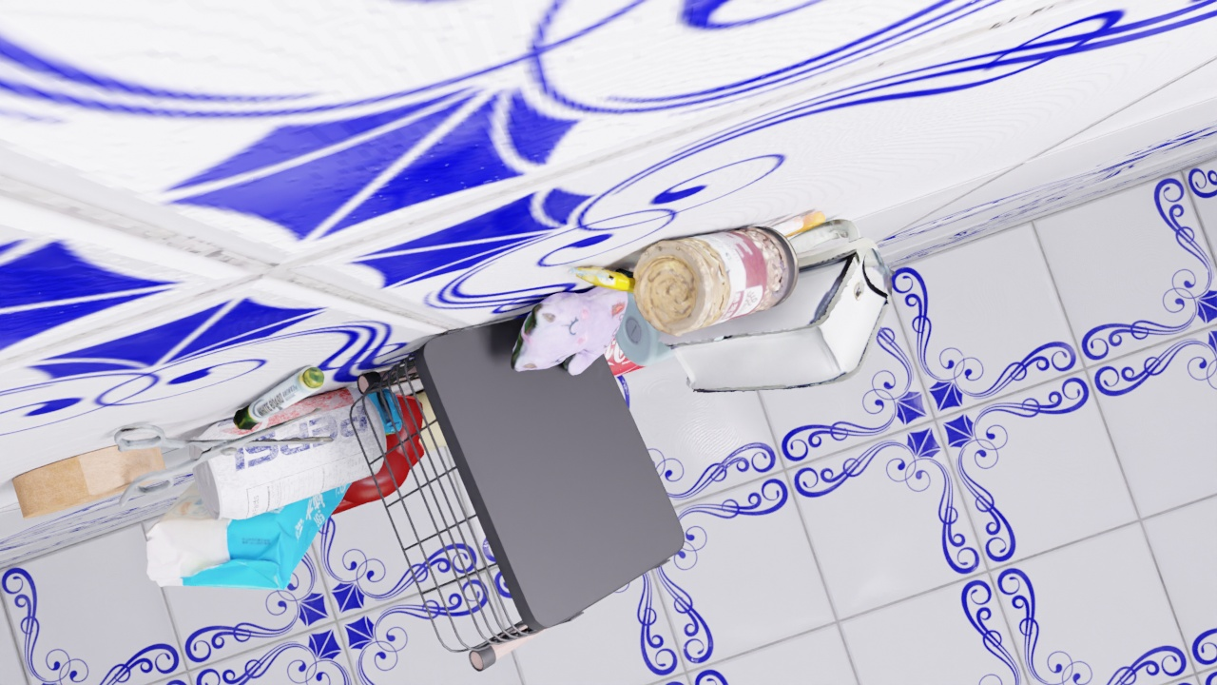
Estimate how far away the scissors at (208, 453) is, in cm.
59.1
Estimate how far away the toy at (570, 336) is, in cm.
61.3
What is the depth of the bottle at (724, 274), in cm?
54.3
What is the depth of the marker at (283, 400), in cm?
58.4
